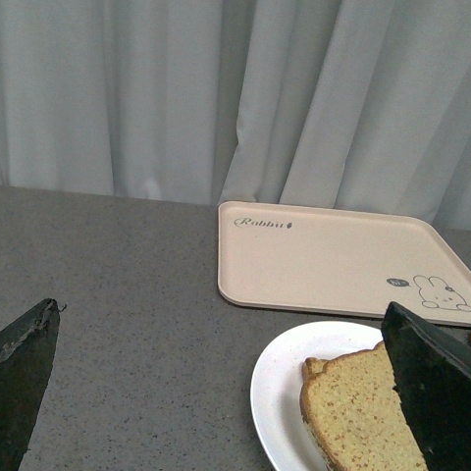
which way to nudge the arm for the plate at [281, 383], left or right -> Right.
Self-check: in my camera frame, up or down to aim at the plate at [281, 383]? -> Down.
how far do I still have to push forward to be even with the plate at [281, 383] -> 18.3 centimetres.
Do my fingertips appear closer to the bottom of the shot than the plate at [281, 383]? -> No.
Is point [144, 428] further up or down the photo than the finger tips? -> Down.
